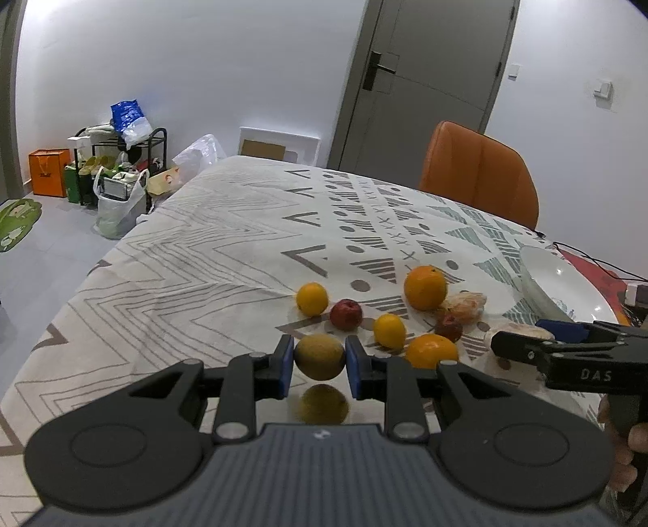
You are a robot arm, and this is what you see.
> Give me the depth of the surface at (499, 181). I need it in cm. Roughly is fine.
80 centimeters.
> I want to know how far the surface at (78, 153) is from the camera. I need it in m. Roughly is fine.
1.34 meters.
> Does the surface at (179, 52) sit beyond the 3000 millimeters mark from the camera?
Nope.
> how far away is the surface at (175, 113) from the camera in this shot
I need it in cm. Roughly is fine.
145 centimeters.
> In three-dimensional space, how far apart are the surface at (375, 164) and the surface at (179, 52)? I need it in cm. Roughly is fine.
135 centimeters.
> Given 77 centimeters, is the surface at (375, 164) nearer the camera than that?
Nope.
